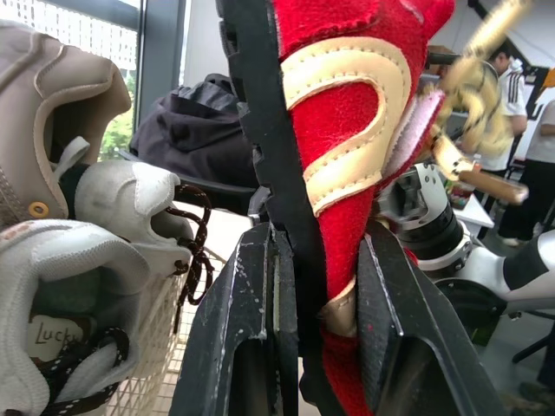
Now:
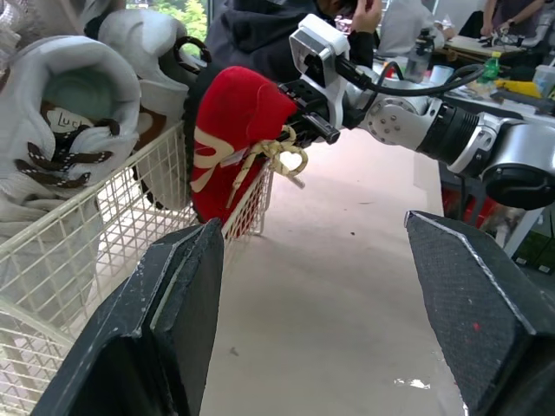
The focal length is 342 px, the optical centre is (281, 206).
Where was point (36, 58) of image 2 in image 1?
[27, 270]
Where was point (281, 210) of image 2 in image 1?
hidden
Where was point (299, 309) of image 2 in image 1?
out of view
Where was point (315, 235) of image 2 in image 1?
hidden
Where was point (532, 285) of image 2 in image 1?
on the gripper
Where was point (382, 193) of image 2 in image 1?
hidden
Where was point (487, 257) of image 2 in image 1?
on the gripper
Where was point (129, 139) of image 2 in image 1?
[137, 348]
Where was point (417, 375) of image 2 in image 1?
out of view
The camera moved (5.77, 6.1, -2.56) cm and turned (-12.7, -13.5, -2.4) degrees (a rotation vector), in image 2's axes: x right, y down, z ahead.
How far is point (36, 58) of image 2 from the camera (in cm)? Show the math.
Match in image 1: (27, 270)
Lens distortion: too large to triangulate
Estimated depth ≈ 15.8 cm
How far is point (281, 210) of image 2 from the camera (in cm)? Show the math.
Match in image 1: hidden, so can't triangulate
Estimated depth ≈ 42.8 cm
